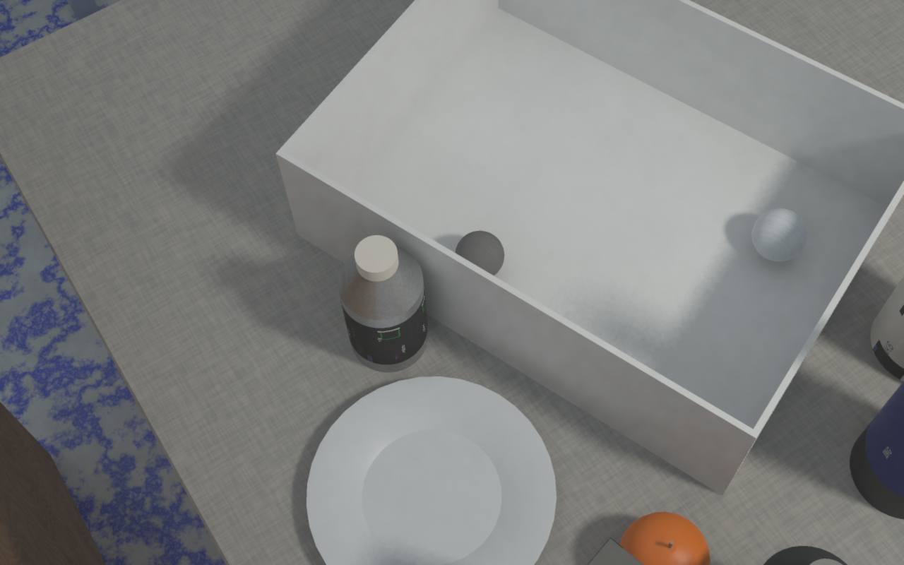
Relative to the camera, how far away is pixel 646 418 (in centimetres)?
83.7

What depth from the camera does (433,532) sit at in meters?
0.850

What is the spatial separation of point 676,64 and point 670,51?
15 millimetres

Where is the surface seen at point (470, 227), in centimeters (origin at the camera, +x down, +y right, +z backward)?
(-4.6, 1.5, -97.3)

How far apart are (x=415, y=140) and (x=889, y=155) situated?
0.390 metres

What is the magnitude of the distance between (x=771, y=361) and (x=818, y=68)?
0.750 ft

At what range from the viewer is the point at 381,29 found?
1078 mm

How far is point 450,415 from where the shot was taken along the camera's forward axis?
88.7 cm

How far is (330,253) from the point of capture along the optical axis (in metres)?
0.964

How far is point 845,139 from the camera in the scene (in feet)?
3.085

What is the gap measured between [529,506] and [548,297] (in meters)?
0.177

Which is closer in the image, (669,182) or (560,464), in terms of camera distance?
(560,464)

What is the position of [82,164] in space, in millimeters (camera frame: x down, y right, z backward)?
(-102, -321, -1014)

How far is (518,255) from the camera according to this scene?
959mm

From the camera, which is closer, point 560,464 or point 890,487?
point 890,487

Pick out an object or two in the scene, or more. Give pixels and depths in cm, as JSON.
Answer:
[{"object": "bottle", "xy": [383, 305], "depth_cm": 82.8}, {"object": "ball", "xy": [482, 251], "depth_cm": 91.7}]

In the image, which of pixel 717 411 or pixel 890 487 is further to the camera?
pixel 890 487

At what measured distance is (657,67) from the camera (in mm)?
1012
